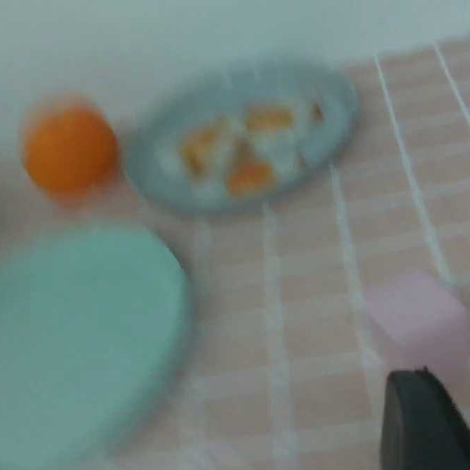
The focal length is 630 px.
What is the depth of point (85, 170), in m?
0.505
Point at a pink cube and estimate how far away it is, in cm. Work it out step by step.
Location: (417, 314)
Opposite edges: (374, 339), (466, 314)
Apparent size = √((466 − 374)² + (339 − 314)²) = 95 px
True size ≈ 4.7 cm
Distance = focal length × true size ÷ apparent size = 630 × 4.7 ÷ 95 = 31.2 cm
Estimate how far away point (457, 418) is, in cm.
9.5
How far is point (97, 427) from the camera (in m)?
0.357
